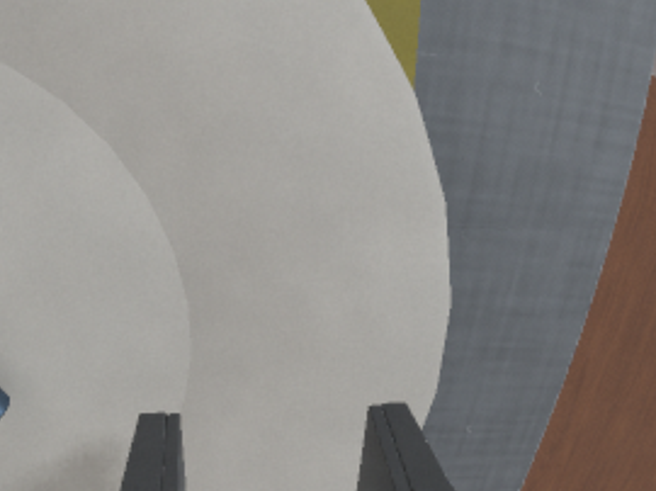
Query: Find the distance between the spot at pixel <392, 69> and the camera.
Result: The estimated depth of the spot at pixel <392, 69> from the camera is 4.9 inches.
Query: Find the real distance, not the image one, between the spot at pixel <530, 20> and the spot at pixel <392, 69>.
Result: A straight line from the spot at pixel <530, 20> to the spot at pixel <392, 69> would be 1.6 inches long.
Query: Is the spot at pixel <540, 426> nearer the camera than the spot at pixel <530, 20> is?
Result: no
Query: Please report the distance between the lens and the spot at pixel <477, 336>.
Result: Judging by eye, the spot at pixel <477, 336> is 6.9 inches from the camera.
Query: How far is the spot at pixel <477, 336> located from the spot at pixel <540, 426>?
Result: In the real scene, the spot at pixel <477, 336> and the spot at pixel <540, 426> are separated by 1.7 inches, point to point.
